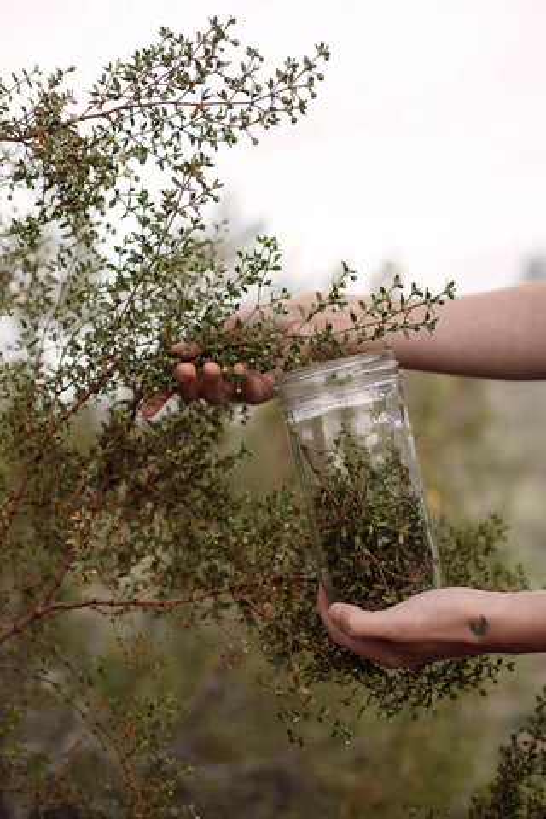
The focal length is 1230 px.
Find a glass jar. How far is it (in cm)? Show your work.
Pixel: (359, 480)
Opposite edges: (335, 360), (389, 603)
Span in the image = √((389 - 335)² + (603 - 360)²) = 249 px
Real span ≈ 16.5 cm
Depth = focal length · real span / span in the image = 1230 · 16.5 / 249 = 81.5 cm
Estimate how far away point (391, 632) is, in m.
0.768
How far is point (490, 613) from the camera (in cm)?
78.0
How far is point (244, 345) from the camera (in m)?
0.811
